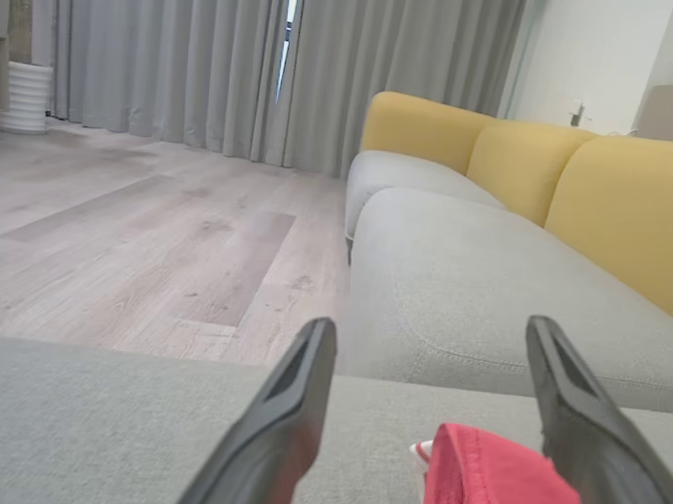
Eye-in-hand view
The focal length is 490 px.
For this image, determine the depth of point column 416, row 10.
3.35 m
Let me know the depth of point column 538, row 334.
0.09 m
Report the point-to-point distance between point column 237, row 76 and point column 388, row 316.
3.15 m
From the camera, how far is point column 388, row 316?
0.68 m
